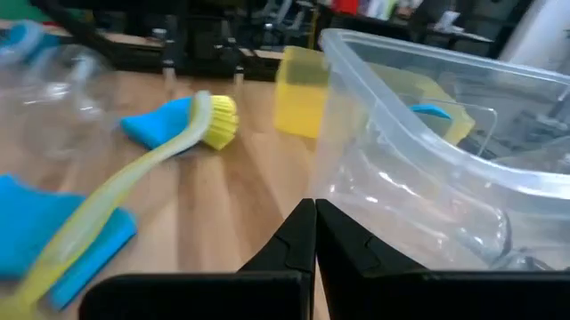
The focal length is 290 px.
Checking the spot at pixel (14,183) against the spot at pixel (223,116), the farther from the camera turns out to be the spot at pixel (223,116).
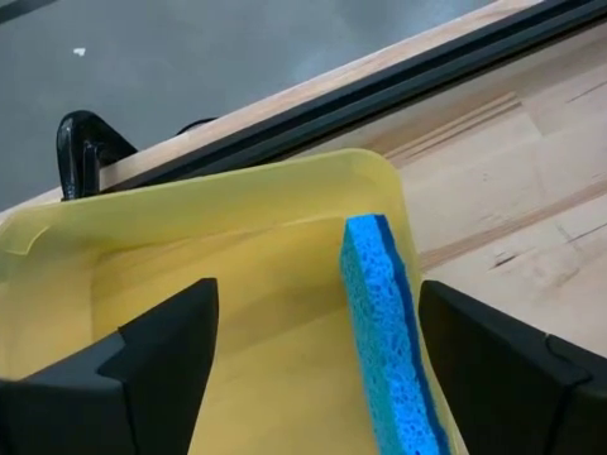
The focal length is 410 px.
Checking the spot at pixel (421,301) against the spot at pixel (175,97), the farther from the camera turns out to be the spot at pixel (175,97).
